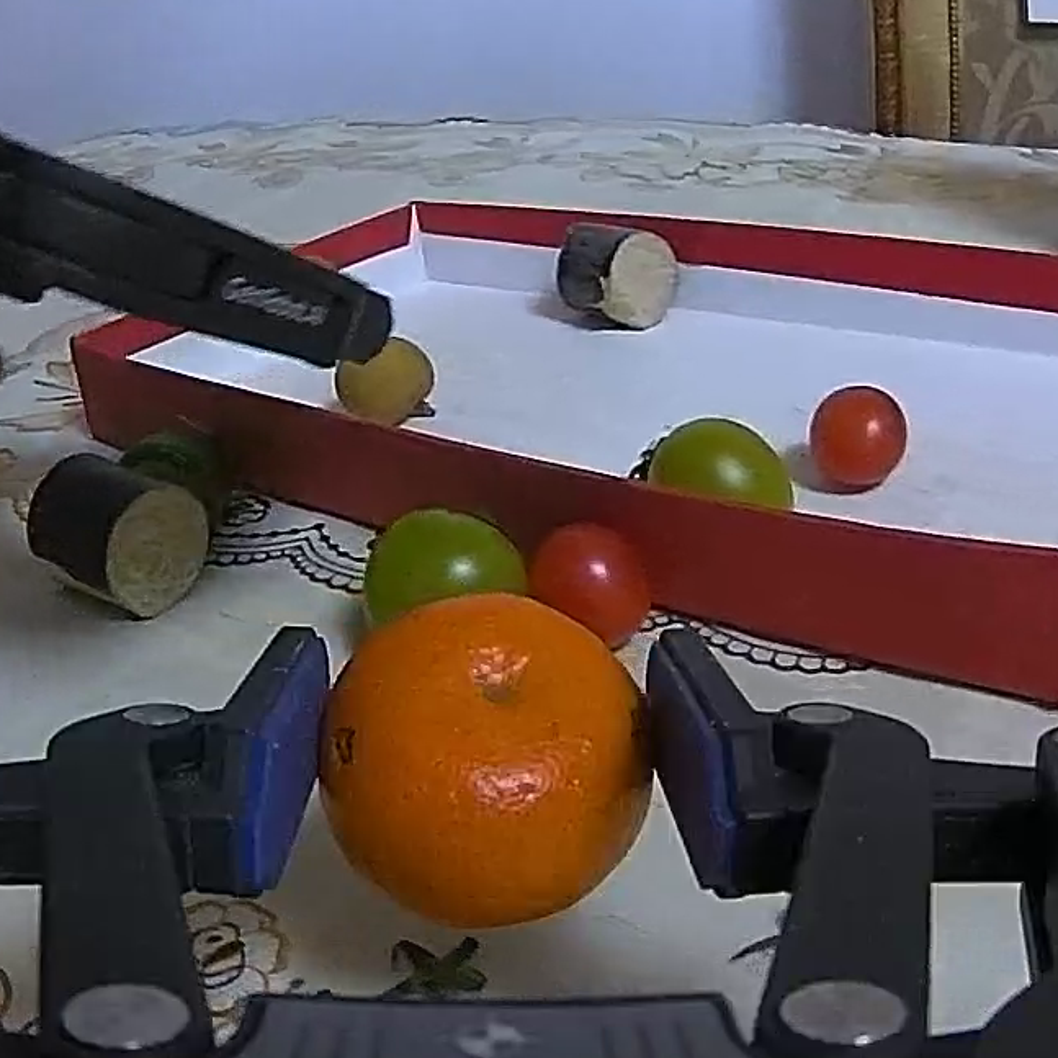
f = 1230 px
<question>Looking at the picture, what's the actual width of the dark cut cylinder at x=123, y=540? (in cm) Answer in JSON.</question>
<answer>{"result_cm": 3.2}</answer>
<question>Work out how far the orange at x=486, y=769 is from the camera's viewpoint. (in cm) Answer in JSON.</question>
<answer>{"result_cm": 11.9}</answer>
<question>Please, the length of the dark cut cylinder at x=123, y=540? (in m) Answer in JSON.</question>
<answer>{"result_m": 0.047}</answer>
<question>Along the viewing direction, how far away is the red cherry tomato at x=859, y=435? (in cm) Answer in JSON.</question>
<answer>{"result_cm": 30.8}</answer>
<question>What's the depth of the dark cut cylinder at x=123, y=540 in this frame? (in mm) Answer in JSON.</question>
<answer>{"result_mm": 281}</answer>
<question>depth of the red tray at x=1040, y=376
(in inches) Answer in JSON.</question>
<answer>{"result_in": 14.3}</answer>
